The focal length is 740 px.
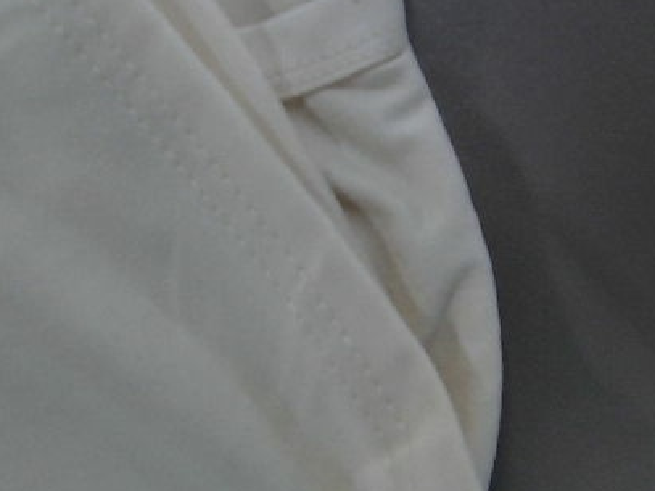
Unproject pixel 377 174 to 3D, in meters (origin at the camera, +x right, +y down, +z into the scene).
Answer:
(0.010, -0.015, 0.153)

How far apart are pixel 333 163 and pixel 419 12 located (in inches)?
1.48

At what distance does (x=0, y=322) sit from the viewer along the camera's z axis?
155mm

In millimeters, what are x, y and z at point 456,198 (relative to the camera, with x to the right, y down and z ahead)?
(27, -10, 152)

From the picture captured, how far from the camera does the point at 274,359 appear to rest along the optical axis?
0.147 metres

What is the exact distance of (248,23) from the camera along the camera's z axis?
0.158 m

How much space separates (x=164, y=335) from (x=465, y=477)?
2.56 inches

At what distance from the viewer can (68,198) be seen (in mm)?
153

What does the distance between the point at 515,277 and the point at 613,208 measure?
0.085ft

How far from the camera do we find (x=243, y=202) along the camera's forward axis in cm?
14.9

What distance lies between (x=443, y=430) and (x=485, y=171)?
0.181 feet

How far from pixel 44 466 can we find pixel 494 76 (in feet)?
0.409

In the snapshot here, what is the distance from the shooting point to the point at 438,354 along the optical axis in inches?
5.99

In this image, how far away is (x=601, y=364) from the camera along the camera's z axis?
15.8cm

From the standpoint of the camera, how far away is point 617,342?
0.158 metres

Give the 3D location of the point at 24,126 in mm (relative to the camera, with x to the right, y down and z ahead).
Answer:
(-61, -24, 152)

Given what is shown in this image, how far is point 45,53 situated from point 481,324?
105mm

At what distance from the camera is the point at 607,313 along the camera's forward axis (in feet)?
0.518
